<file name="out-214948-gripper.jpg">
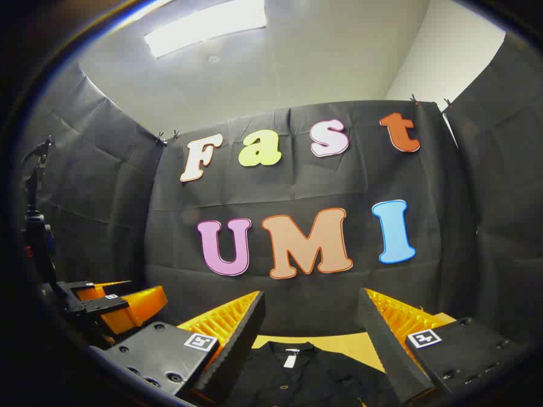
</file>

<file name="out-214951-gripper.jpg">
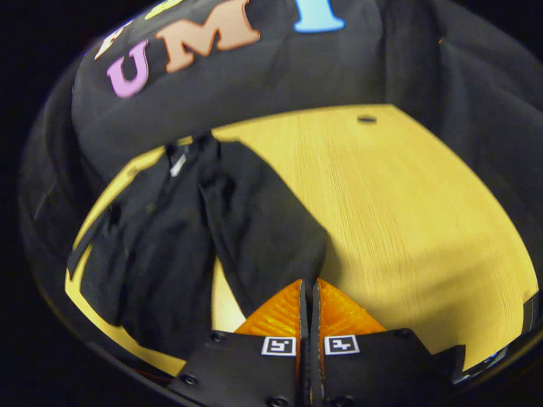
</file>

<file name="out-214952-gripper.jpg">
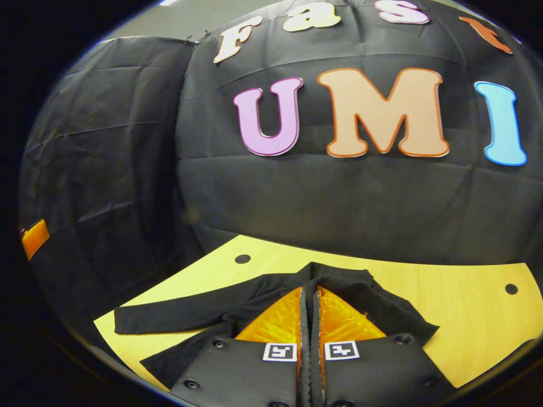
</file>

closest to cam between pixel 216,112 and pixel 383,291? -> Pixel 383,291.
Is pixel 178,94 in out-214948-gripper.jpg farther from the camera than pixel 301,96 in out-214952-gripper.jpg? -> Yes.
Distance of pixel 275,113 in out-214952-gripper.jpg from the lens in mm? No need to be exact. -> Approximately 631 millimeters.
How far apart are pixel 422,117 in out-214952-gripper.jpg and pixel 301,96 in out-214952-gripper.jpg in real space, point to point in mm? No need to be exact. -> Approximately 375 millimeters.
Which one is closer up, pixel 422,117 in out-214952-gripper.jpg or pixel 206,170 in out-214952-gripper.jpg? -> Pixel 422,117 in out-214952-gripper.jpg.
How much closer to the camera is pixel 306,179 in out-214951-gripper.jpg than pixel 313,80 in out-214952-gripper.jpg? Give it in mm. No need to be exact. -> 203 millimeters.
